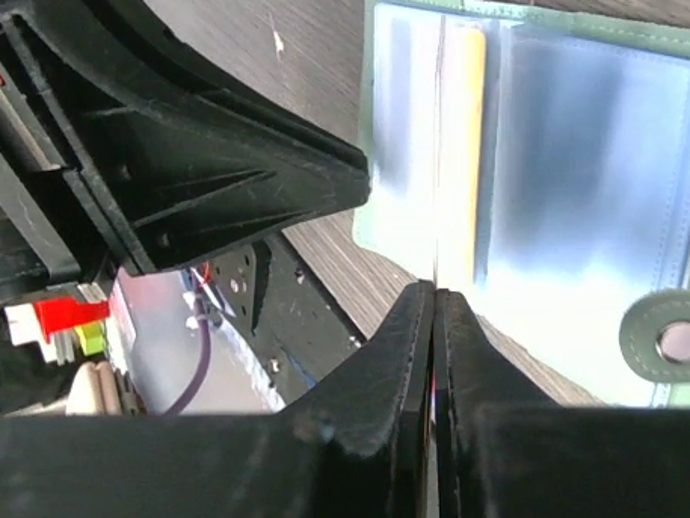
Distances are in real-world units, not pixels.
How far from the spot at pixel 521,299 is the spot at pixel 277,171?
roughly 95 millimetres

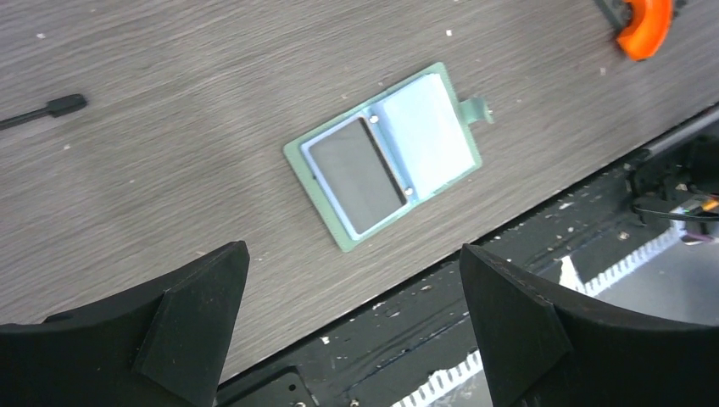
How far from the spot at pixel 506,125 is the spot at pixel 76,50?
roughly 355 millimetres

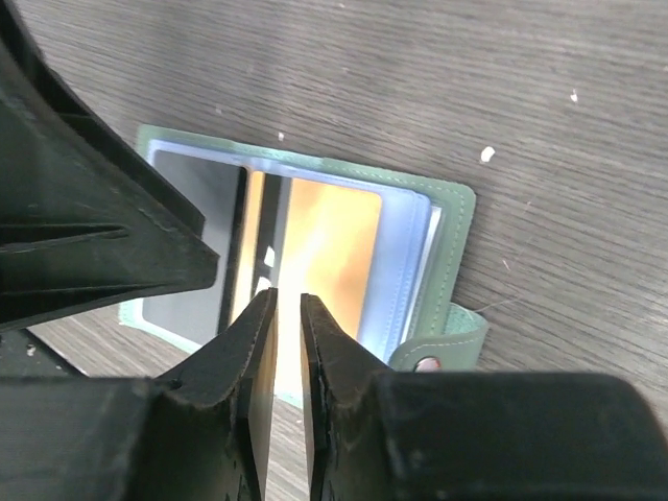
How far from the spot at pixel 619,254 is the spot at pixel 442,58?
roughly 85 millimetres

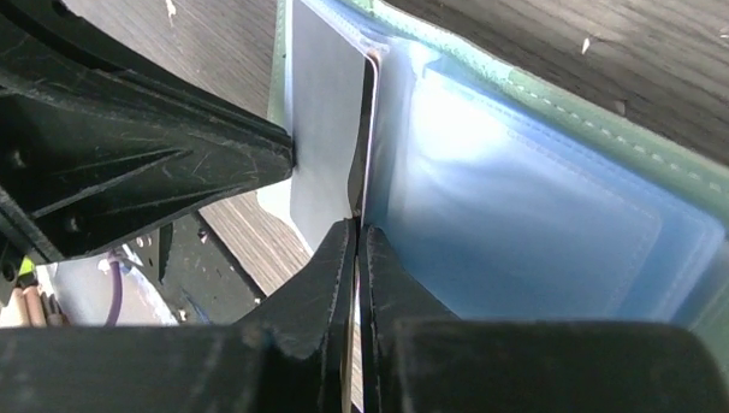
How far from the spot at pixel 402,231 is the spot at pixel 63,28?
roughly 111 millimetres

